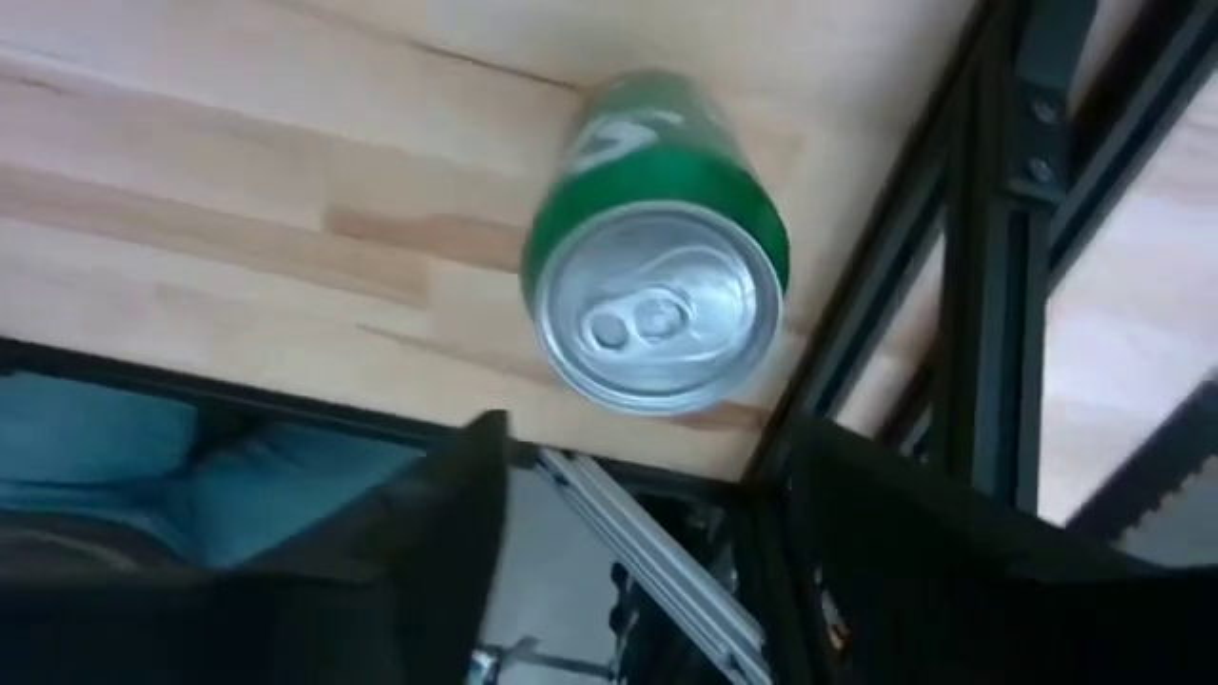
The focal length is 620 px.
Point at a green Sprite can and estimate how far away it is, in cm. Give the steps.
Position in the image: (655, 286)
Endpoints: (546, 200), (783, 298)
Size in pixels = √((783 − 546)² + (298 − 200)²) = 256 px
Real size ≈ 5.6 cm
Depth = focal length × real size ÷ size in pixels = 620 × 5.6 ÷ 256 = 13.6 cm
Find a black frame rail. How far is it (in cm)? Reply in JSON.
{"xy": [952, 248], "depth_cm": 18.8}
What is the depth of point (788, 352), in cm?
28.3
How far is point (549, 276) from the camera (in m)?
0.132
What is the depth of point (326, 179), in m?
0.251
